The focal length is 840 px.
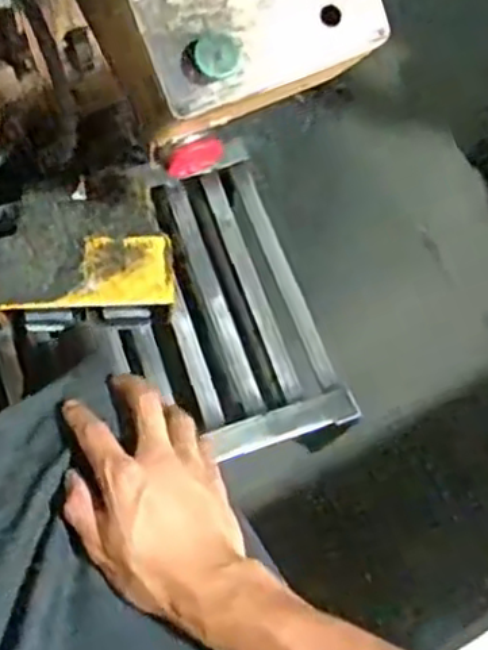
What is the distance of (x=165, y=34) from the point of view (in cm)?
71.6

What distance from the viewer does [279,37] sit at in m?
0.752

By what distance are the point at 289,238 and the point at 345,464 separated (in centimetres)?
52.7

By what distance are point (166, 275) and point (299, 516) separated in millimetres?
452

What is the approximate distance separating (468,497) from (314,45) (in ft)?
2.390

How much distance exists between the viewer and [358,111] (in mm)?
1599

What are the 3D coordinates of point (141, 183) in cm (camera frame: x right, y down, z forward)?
(-14.4, -20.0, 115.3)

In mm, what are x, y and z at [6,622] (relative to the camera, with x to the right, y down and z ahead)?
(-158, 192, 576)

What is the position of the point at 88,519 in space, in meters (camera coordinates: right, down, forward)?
(-0.104, 0.126, 0.575)

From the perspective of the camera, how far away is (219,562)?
1.808 ft

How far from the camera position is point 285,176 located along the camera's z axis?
1.655 metres

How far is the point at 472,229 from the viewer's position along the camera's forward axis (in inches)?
62.06

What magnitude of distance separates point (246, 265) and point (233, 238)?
1.73 inches

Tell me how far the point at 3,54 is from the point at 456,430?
82.8 centimetres

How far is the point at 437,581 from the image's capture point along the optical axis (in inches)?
49.80

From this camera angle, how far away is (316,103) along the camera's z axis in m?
1.613

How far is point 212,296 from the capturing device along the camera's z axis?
120.1 centimetres
